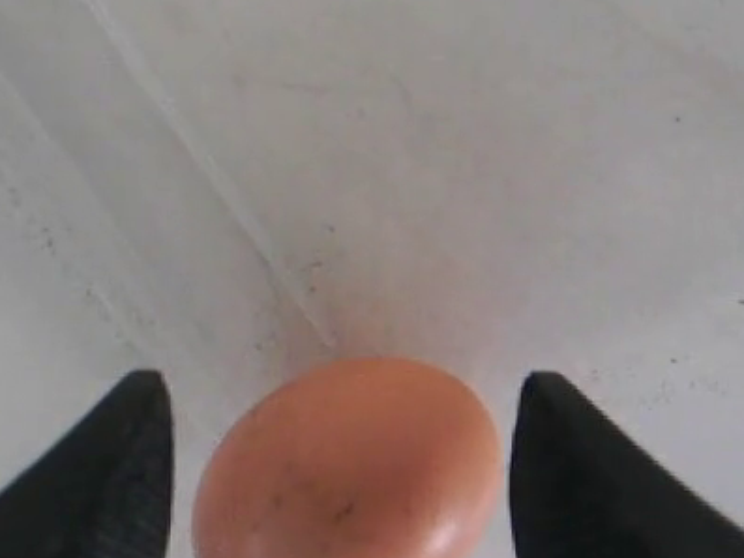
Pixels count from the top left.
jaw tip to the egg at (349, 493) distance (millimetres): 24
